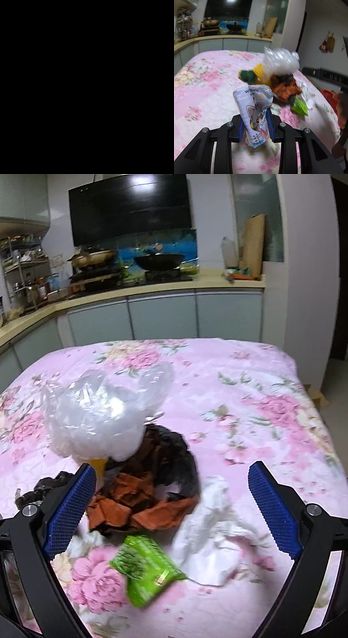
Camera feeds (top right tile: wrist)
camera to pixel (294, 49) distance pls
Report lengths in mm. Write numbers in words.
one thousand one hundred twenty-three millimetres

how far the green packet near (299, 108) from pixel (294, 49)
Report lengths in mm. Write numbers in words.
one thousand two hundred nineteen millimetres

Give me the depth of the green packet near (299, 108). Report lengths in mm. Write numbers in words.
one hundred eighty-five millimetres

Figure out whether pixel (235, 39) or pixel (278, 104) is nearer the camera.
pixel (278, 104)

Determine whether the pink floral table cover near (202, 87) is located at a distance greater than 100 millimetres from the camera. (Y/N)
Y

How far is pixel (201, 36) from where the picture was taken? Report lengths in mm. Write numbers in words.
eight hundred seventy-three millimetres

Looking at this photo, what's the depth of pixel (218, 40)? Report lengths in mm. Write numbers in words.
eight hundred seventy-five millimetres

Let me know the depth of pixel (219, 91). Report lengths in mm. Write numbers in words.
two hundred six millimetres

